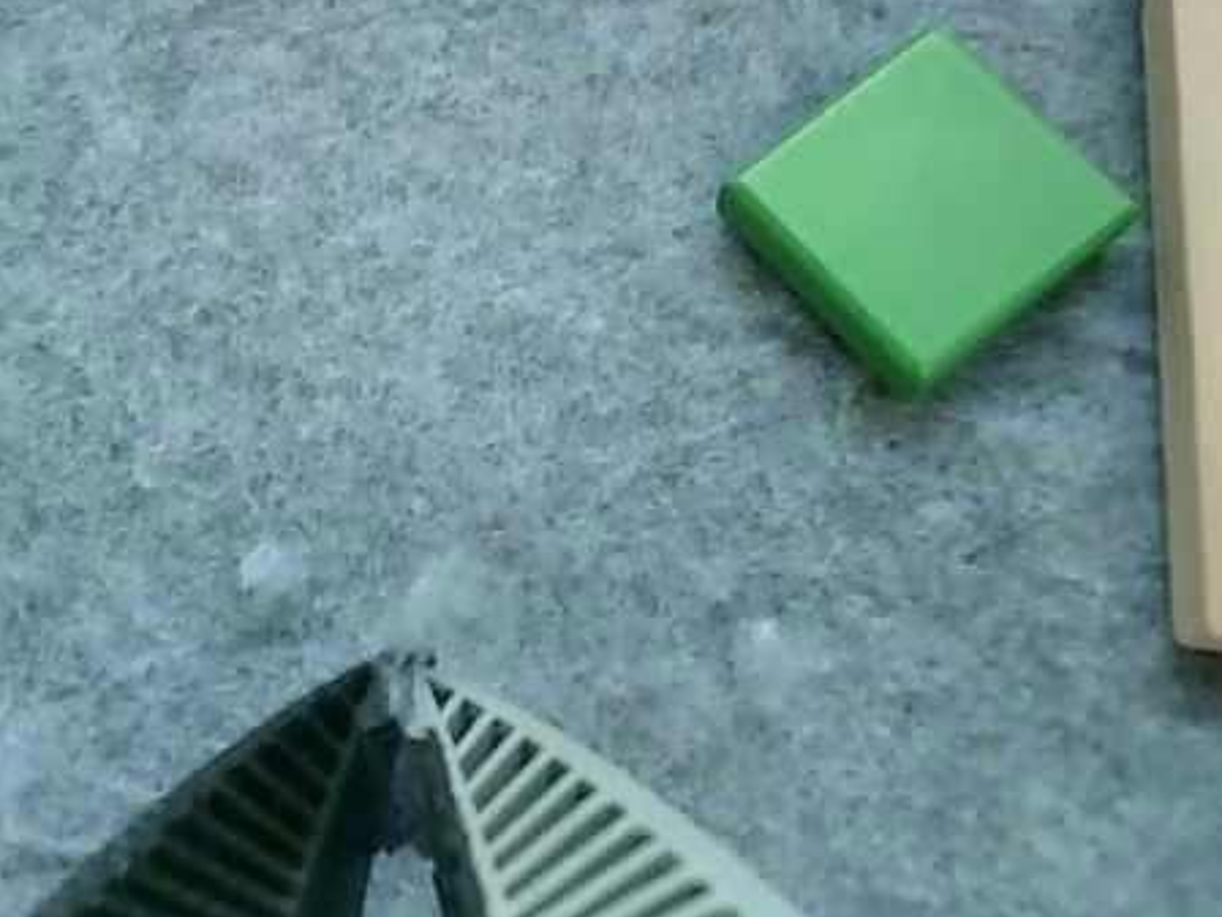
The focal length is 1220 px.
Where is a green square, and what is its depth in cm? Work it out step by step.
Location: (926, 208)
Edge pixels: (810, 300), (1036, 116)
Apparent size = √((1036 - 810)² + (300 - 116)²) = 291 px
Physical size ≈ 3.5 cm
Distance = focal length · physical size / apparent size = 1220 · 3.5 / 291 = 14.7 cm
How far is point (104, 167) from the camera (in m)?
0.17
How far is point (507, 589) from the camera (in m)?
0.15
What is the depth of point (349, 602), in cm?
15.1
